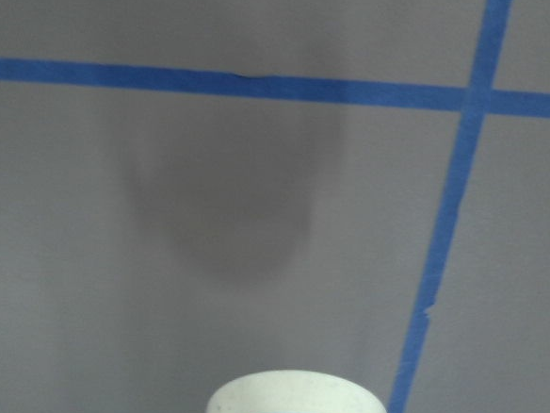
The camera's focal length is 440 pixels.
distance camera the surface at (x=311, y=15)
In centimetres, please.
17.7
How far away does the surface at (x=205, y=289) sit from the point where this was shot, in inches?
9.0
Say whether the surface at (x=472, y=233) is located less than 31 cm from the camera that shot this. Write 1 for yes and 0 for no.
1
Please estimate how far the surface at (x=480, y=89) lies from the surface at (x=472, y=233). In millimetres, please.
66
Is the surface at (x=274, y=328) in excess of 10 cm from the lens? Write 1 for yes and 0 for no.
1
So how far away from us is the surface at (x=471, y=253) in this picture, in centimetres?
20.9
